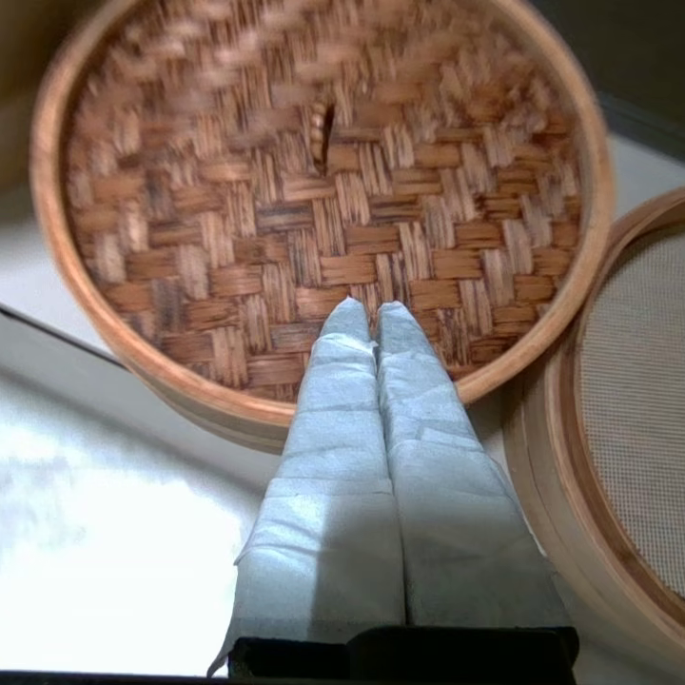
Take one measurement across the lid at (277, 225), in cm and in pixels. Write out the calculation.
Physical size: about 25.2 cm
Opposite edges: (41, 225), (610, 225)
Size in the image = 610 - 41 = 569 px
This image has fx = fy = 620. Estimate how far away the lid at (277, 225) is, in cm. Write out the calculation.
Distance = focal length * physical size / size in the image = 620 * 25.2 / 569 = 27.5 cm
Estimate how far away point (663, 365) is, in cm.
33.5
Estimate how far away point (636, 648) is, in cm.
28.7
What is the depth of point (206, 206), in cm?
28.0
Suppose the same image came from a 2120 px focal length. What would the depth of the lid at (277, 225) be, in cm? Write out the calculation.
Distance = focal length * physical size / size in the image = 2120 * 25.2 / 569 = 93.9 cm
